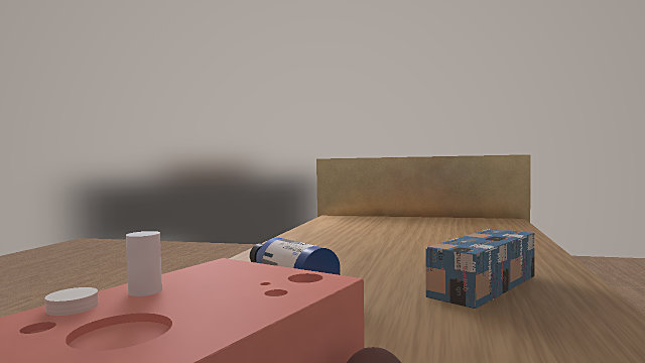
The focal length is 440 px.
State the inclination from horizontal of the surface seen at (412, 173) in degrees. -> 90
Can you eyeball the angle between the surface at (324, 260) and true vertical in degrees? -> 0
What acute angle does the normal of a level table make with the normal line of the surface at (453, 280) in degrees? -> 90
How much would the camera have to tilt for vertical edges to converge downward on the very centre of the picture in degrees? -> 87
